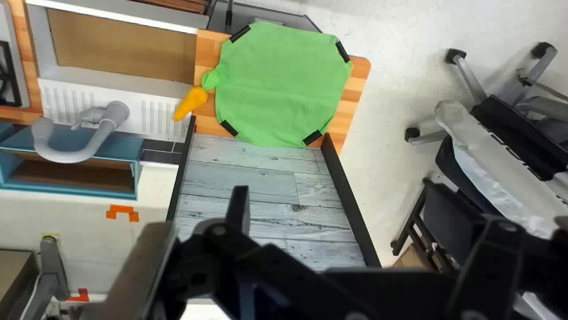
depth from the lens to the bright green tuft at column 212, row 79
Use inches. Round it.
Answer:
29 inches
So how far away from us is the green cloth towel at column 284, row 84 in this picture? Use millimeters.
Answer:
760 millimeters
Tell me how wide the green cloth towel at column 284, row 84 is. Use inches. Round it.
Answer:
12 inches
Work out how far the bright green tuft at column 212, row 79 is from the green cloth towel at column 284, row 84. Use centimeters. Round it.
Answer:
16 centimeters
